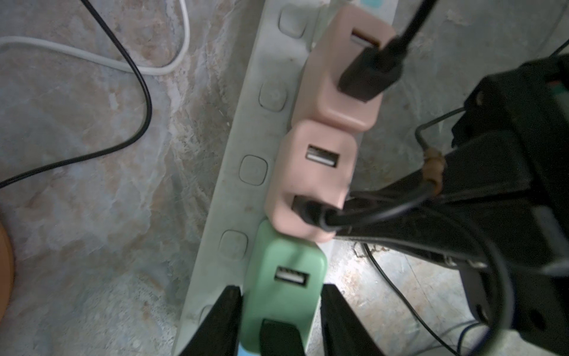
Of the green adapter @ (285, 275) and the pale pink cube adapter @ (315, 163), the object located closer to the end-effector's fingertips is the green adapter.
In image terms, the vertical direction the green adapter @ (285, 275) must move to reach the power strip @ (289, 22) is up.
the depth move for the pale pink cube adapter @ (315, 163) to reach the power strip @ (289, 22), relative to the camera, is farther
